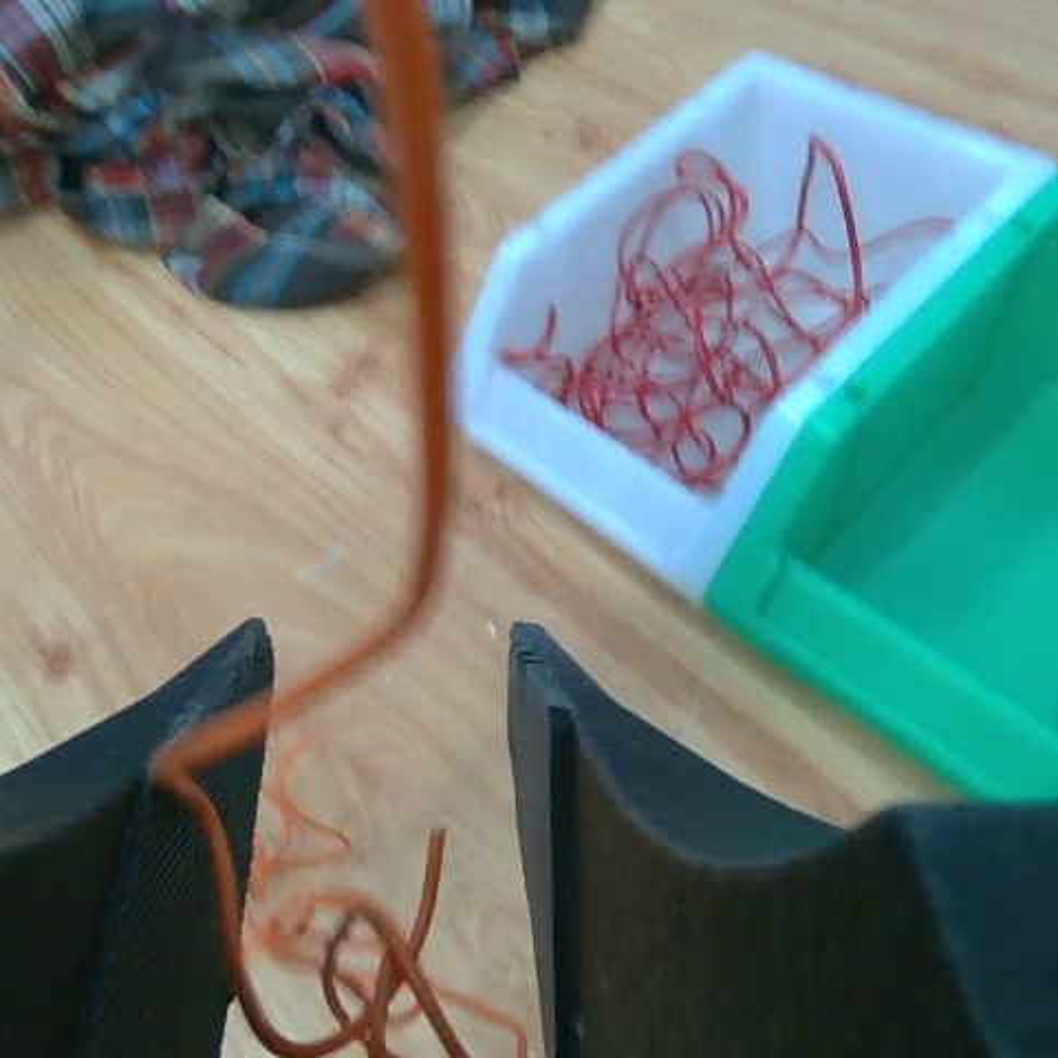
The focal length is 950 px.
1. To reach the white bin at pixel (929, 170) from the image centre, should the gripper move towards or away from the image's right edge?
towards
2. If the gripper is at the image centre, which way, right or left, must it move in the image to get away from the plaid cloth at pixel (168, 115)?
right
3. In a left-right mirrored copy of this photo, which side shows the plaid cloth at pixel (168, 115), left or right?
right
